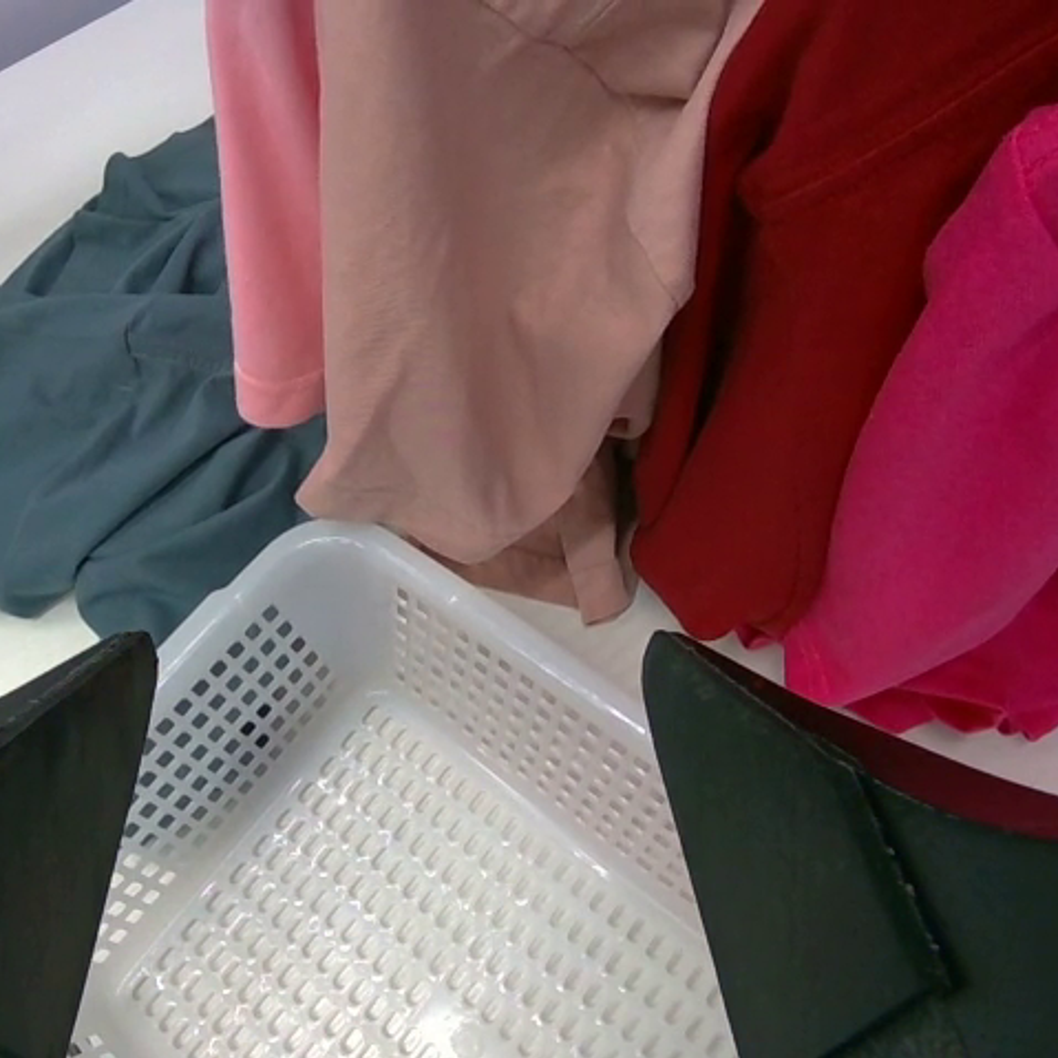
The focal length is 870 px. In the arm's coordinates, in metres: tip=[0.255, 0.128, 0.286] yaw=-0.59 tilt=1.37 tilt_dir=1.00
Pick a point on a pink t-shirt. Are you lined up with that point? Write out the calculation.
Pink t-shirt: at (959, 606)
Going straight down, the gripper lands at: (477, 870)
Gap right in the picture ≈ 0.162 m
Gap up in the picture ≈ 0.056 m
Picture right, in the arm's axes = (cos(yaw), sin(yaw)) = (cos(-0.59), sin(-0.59)) = (0.831, -0.556)
Picture up, in the arm's axes = (-sin(yaw), cos(yaw)) = (0.556, 0.831)
Move = gap right × picture right + gap up × picture up = 0.162 × (0.831, -0.556) + 0.056 × (0.556, 0.831) = (0.166, -0.044) m
Target = tip + move = (0.255, 0.128) + (0.166, -0.044) = (0.421, 0.084) m
Distance to move = √(0.166² + (-0.044)²) = 0.172 m
Lined up (within 0.02 m)? 0.172 ≥ 0.02, so no
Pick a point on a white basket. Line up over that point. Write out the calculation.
White basket: at (400, 844)
Going straight down, the gripper lands at: (477, 870)
Gap right in the picture ≈ -0.035 m
Gap up in the picture ≈ 0.013 m
Picture right, in the arm's axes = (cos(yaw), sin(yaw)) = (cos(-0.59), sin(-0.59)) = (0.831, -0.556)
Picture up, in the arm's axes = (-sin(yaw), cos(yaw)) = (0.556, 0.831)
Move = gap right × picture right + gap up × picture up = -0.035 × (0.831, -0.556) + 0.013 × (0.556, 0.831) = (-0.022, 0.030) m
Target = tip + move = (0.255, 0.128) + (-0.022, 0.030) = (0.233, 0.158) m
Distance to move = √((-0.022)² + 0.030²) = 0.037 m
Lined up before moving (within 0.02 m)? 0.037 ≥ 0.02, so no
